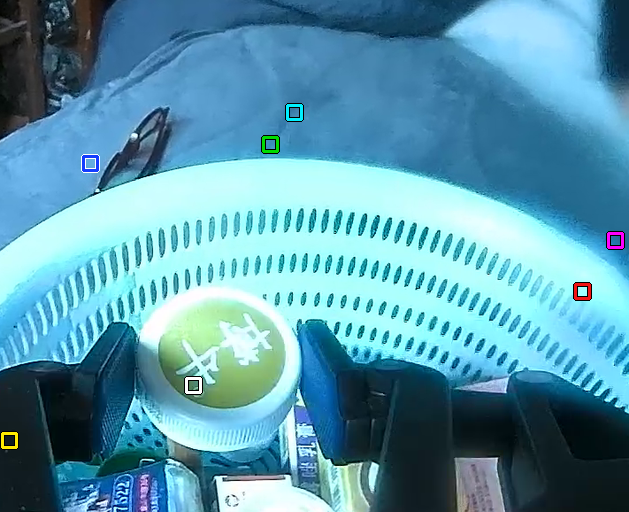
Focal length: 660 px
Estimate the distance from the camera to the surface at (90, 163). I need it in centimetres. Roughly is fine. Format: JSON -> {"value_cm": 51}
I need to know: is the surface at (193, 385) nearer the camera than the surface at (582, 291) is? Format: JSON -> {"value": true}
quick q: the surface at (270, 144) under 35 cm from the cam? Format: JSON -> {"value": false}
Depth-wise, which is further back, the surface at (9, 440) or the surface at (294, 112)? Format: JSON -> {"value": "surface at (294, 112)"}
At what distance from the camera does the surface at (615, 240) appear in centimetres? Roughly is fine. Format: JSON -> {"value_cm": 56}
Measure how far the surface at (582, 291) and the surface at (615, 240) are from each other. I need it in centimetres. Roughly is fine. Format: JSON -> {"value_cm": 25}
